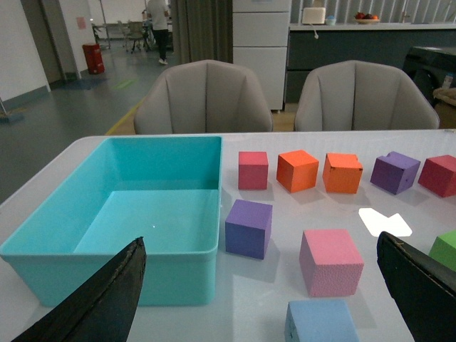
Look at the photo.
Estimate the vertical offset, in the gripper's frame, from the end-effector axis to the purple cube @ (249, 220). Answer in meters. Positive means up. -0.186
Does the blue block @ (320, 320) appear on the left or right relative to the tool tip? right
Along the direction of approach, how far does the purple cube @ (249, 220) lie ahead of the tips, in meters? 0.237
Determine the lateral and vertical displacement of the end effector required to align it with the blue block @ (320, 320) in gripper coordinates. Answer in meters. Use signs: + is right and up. [0.081, -0.188]
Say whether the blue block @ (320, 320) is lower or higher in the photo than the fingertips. lower
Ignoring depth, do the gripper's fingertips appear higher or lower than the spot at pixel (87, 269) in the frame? higher
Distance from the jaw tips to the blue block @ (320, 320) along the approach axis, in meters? 0.089
